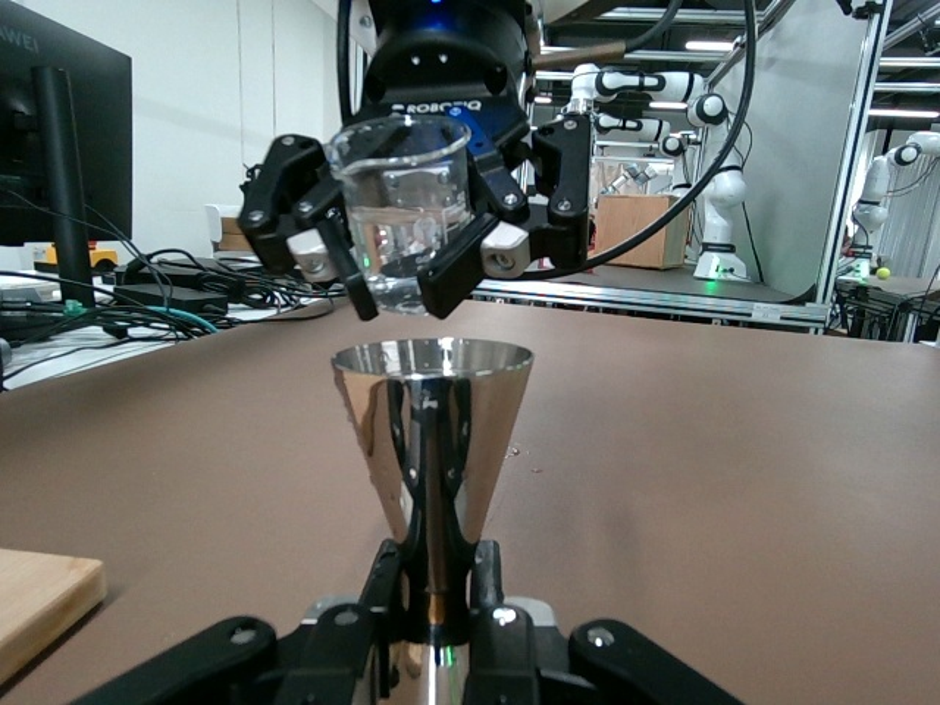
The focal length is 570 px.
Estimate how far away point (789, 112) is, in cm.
217.3
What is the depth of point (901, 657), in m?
0.248
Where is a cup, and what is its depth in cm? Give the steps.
Location: (400, 165)
Endpoints: (398, 116), (401, 311)
Size in pixels = √((401 - 398)² + (311 - 116)²) = 195 px
Actual size ≈ 7.7 cm
Depth = focal length × actual size / size in pixels = 570 × 7.7 / 195 = 22.5 cm
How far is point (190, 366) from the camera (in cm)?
62.2
